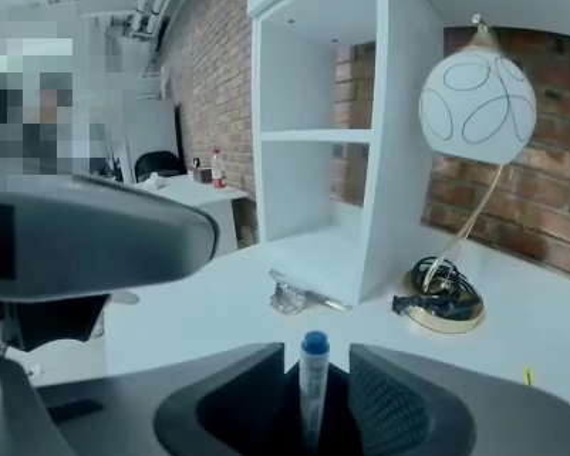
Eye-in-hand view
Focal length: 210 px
The blue-capped marker near <313, 387> appears at a camera distance of 3.7 in.
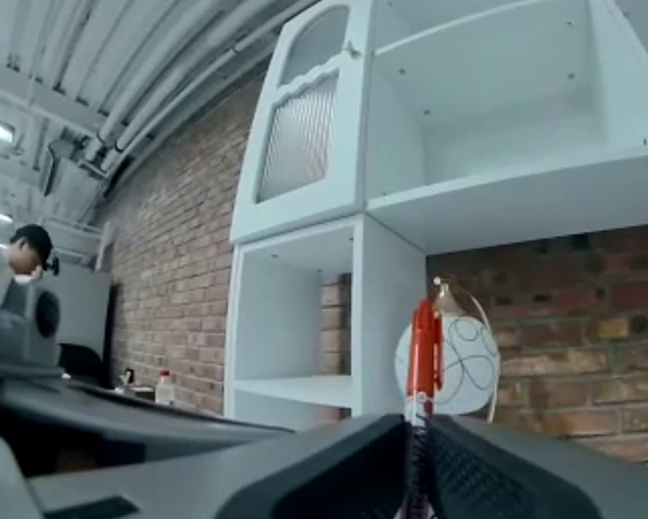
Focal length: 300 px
The surface at <346, 217> appears at a camera distance of 17.2 in.
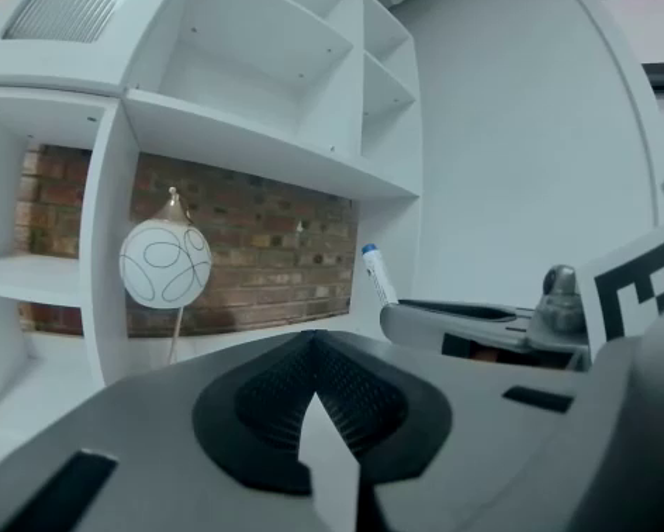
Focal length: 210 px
The round white lamp near <165, 268> appears at a camera distance of 8.4 in.
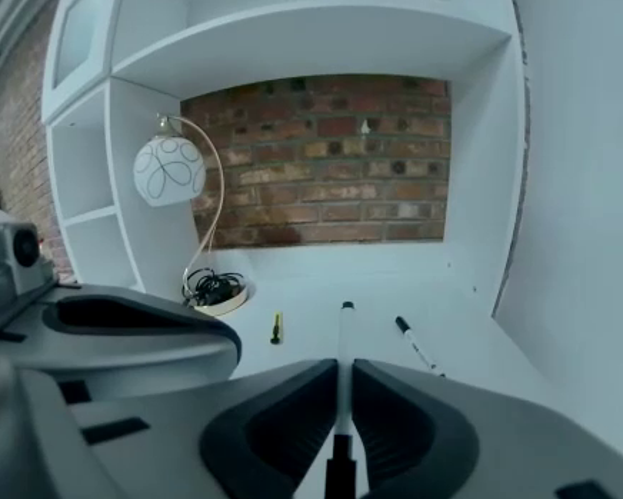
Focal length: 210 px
The surface at <339, 178> appears at a camera distance of 22.2 in.
